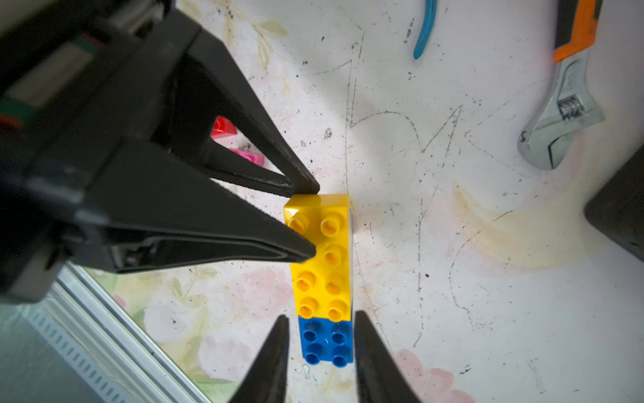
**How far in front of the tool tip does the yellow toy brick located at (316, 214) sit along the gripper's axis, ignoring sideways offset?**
3.3 centimeters.

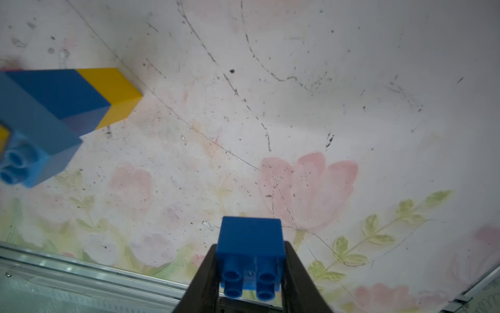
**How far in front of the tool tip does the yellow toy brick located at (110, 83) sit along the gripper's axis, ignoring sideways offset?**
9.1 centimeters.

